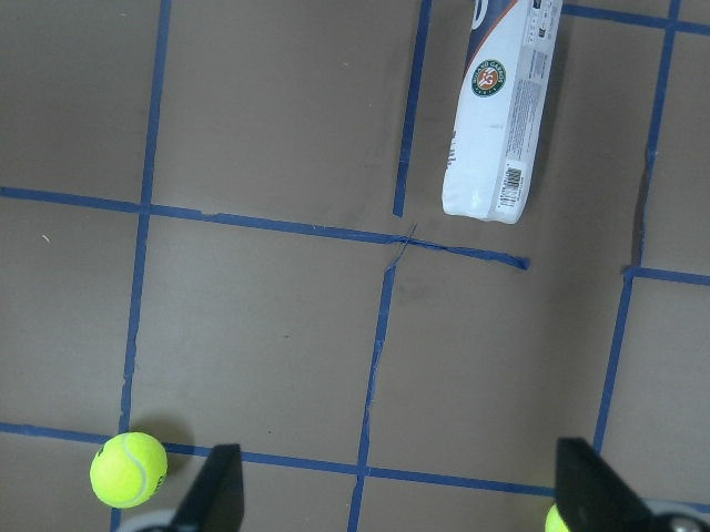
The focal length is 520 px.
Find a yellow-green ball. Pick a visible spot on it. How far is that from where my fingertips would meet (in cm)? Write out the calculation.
Where the fingertips would meet: pixel (395, 453), depth ≈ 16.0 cm
Yellow-green ball: pixel (129, 468), depth ≈ 46.5 cm
Ahead = object depth - fingertip depth = 46.5 - 16.0 = 30.5 cm
Right of the fingertips ≈ -21.8 cm
Down from the fingertips ≈ 12.4 cm
Total distance = √(ahead² + right² + down²) = √(30.5² + (-21.8)² + 12.4²) = 39.5 cm
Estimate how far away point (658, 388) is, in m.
0.523
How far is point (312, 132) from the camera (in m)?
0.494
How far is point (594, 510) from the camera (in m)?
0.121
